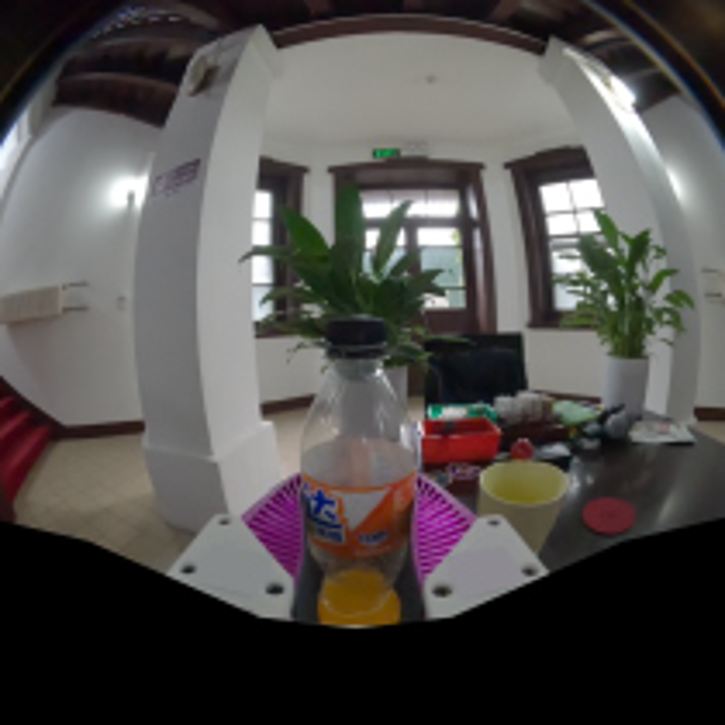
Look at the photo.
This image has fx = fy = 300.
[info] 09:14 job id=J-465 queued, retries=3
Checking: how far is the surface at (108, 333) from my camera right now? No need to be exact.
2.2m
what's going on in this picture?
a gripper is at a plastic bottle with an orange label, next to a dark table with a cup, potted plants and assorted clutter in a white-walled room.
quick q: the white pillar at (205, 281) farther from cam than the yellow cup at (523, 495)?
Yep
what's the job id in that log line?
the job id is J-465.
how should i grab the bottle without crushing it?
grip the sides gently, keep it upright
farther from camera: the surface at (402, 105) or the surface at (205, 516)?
The surface at (402, 105)
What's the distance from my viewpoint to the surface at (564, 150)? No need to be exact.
2.3m
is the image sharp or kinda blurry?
a bit blurry and low-res
